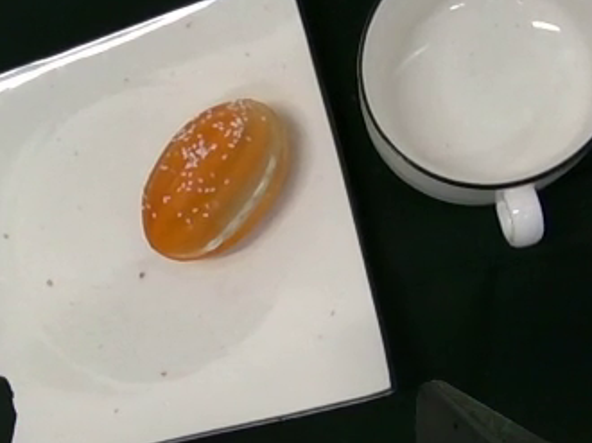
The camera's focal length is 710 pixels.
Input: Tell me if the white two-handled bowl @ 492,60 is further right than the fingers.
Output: Yes.
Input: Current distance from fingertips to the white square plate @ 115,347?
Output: The gap from the gripper tips to the white square plate @ 115,347 is around 22.5 centimeters.
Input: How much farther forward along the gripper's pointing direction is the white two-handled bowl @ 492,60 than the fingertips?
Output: The approach-axis offset between the TCP and the white two-handled bowl @ 492,60 is 21.6 centimeters.
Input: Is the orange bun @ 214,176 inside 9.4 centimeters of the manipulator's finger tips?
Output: No.
